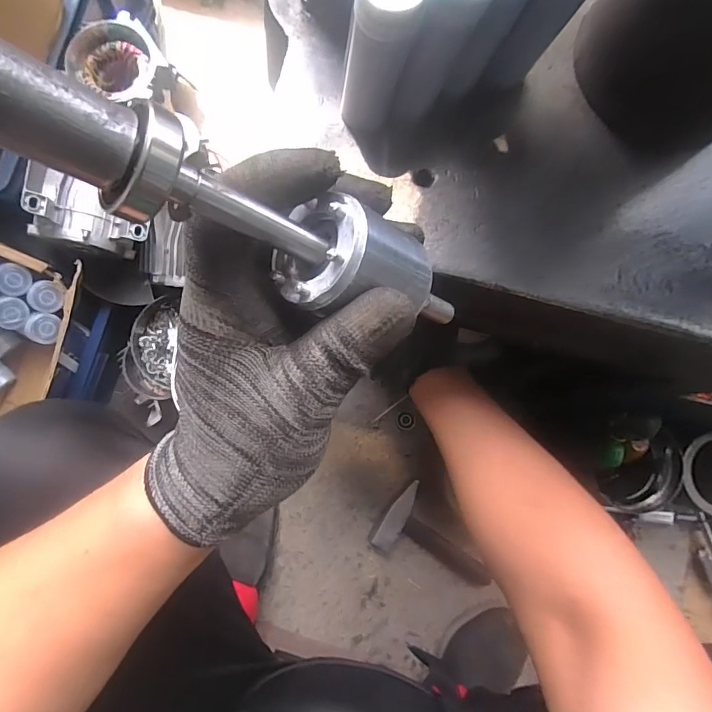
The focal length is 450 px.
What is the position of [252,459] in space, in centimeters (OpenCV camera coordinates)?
(-4.1, 4.0, 16.9)

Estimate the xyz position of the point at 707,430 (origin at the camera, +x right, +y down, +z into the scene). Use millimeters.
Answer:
(446, 97, 651)

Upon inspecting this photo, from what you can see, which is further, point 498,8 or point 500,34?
point 500,34

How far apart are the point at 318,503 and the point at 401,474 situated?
0.467 feet

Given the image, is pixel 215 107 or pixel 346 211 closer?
pixel 346 211

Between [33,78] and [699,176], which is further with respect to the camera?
[699,176]

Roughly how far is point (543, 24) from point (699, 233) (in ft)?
0.59

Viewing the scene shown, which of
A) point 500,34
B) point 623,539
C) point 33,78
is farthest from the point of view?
point 623,539

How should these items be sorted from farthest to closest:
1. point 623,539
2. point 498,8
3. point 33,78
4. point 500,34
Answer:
point 623,539
point 500,34
point 498,8
point 33,78

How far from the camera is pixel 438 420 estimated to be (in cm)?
44.9

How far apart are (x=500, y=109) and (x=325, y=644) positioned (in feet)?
2.43

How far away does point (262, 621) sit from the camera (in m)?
0.68

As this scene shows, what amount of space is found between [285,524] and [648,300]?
57.4 centimetres

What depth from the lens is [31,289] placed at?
0.46 metres

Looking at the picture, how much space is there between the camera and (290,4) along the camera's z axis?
1.056ft

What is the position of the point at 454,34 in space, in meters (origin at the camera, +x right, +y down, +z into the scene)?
(0.053, -0.182, 0.264)

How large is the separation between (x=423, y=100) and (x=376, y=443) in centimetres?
53.1

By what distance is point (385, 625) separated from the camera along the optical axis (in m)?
0.72

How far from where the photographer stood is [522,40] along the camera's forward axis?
30.3cm

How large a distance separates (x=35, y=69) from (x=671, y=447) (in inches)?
27.64

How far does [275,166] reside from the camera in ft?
0.49

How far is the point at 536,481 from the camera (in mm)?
350

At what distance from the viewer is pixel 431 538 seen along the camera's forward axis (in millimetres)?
737
